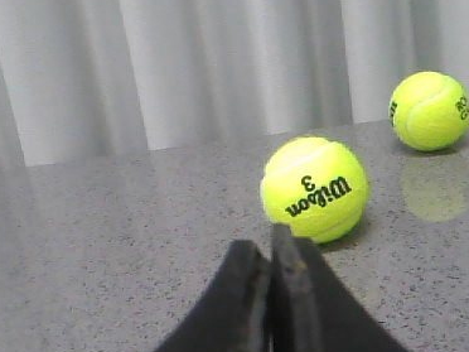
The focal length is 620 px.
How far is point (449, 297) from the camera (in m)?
0.315
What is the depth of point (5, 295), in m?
0.396
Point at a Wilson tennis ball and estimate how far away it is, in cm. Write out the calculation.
Pixel: (313, 188)
Edge pixels: (265, 169), (364, 206)
Span in the image = √((364 - 265)² + (206 - 169)²) = 106 px
Real span ≈ 6.5 cm
Depth = focal length · real span / span in the image = 620 · 6.5 / 106 = 38.0 cm
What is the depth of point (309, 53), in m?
0.667
